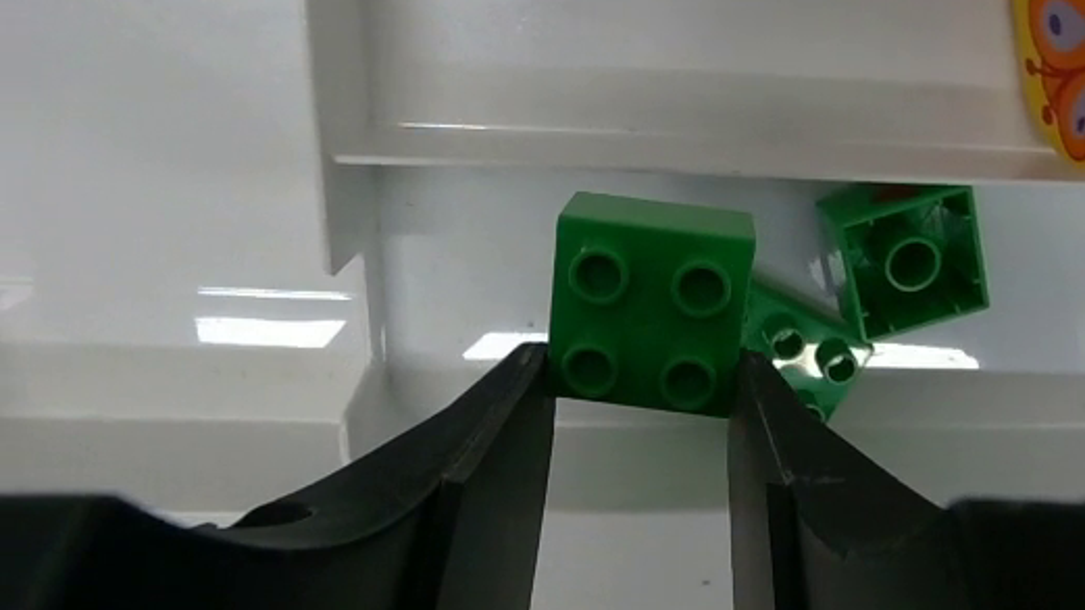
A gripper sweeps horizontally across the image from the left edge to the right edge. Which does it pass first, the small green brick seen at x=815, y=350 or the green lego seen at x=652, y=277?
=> the green lego
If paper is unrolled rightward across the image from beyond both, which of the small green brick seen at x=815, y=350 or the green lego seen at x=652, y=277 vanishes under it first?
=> the green lego
